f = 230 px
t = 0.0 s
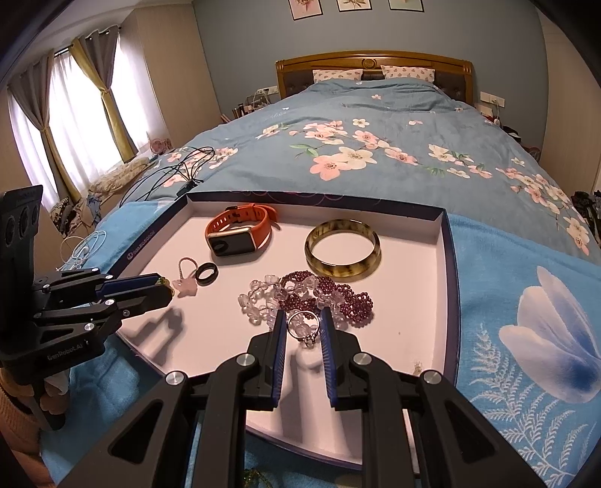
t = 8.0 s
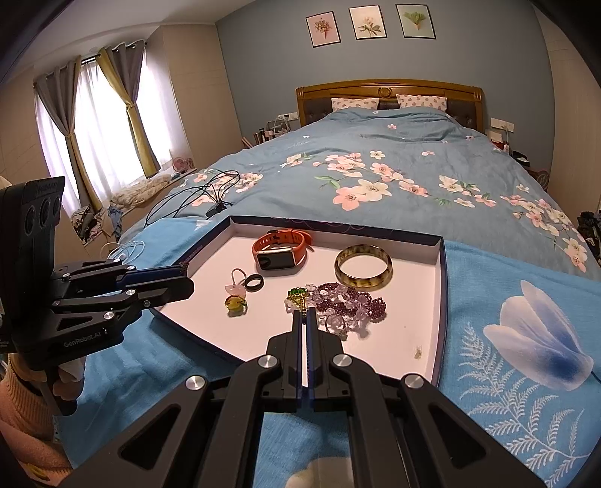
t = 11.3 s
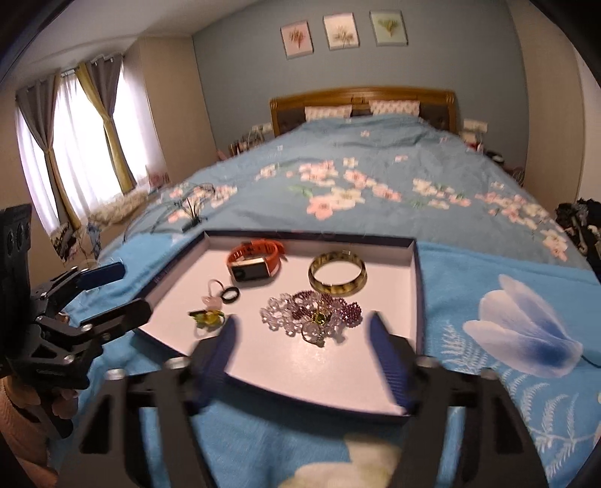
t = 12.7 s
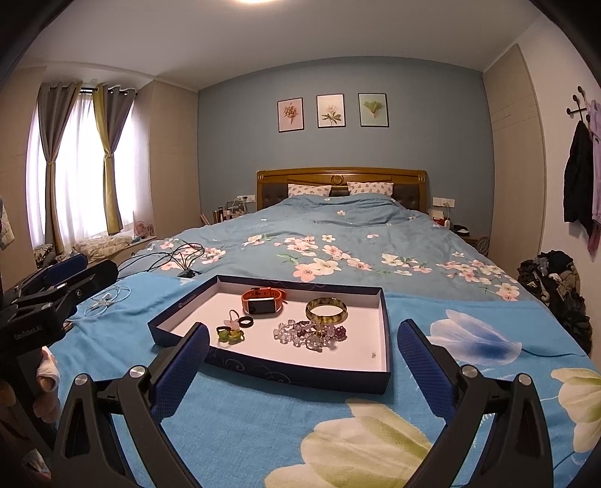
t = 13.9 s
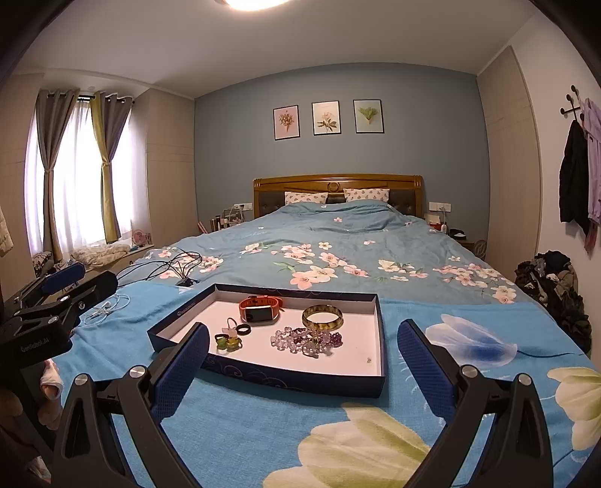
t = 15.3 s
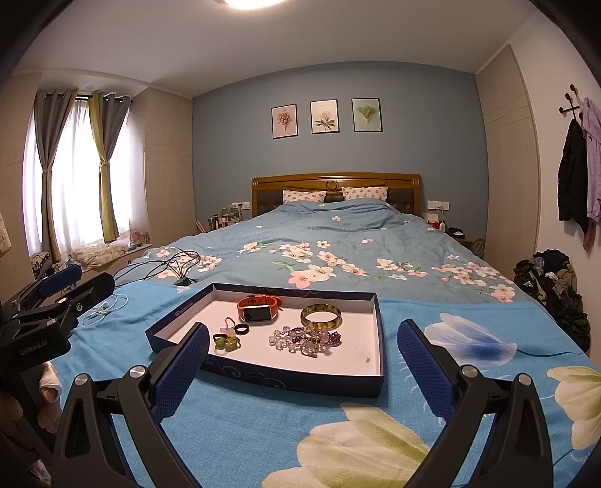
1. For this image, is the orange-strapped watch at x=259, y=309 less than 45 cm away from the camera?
yes
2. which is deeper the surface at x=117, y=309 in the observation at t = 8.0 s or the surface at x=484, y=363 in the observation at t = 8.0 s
the surface at x=484, y=363 in the observation at t = 8.0 s
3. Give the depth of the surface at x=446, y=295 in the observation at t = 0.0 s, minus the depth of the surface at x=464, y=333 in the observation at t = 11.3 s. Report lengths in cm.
-2.8 cm
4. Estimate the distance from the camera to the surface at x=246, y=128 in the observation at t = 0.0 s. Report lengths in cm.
96.7 cm
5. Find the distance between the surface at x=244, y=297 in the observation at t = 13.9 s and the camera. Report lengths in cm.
40.6 cm
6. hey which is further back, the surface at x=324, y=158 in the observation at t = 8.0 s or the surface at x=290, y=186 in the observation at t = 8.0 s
the surface at x=324, y=158 in the observation at t = 8.0 s
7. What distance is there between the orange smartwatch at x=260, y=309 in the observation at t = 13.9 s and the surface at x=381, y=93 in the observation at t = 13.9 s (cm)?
253.6 cm
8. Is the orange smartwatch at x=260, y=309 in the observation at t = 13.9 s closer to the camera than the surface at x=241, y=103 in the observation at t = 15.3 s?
yes
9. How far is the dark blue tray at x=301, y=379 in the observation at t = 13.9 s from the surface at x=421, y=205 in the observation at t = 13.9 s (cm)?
227.5 cm
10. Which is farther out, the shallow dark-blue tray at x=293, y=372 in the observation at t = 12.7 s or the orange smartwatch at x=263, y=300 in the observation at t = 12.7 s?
the orange smartwatch
